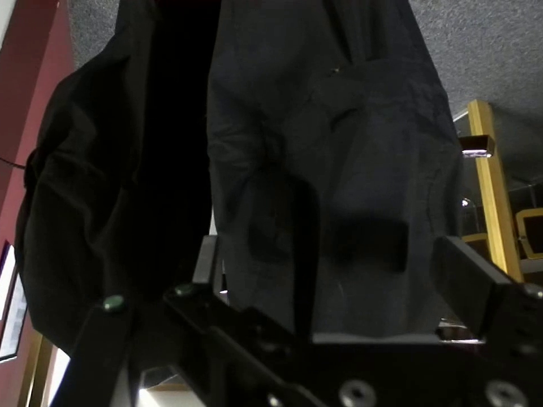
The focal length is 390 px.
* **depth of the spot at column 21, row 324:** 2.027 meters
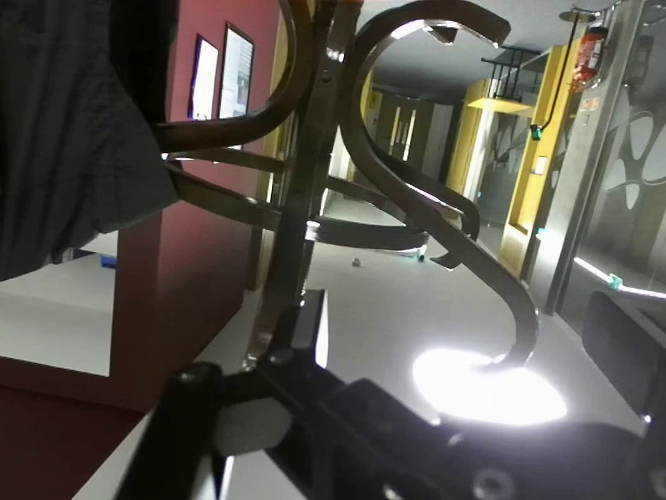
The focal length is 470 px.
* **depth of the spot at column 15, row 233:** 0.325 meters
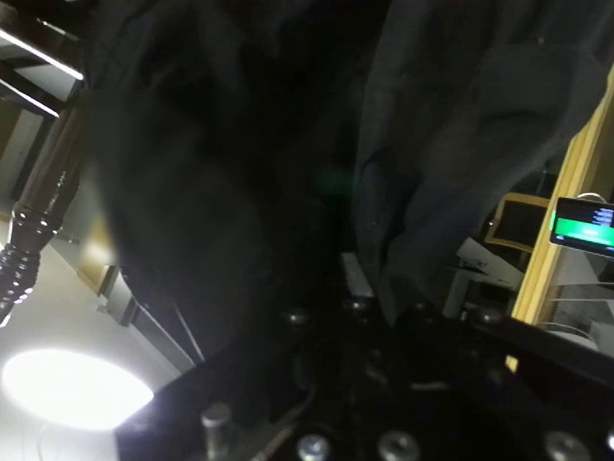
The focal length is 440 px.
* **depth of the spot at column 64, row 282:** 5.303 meters
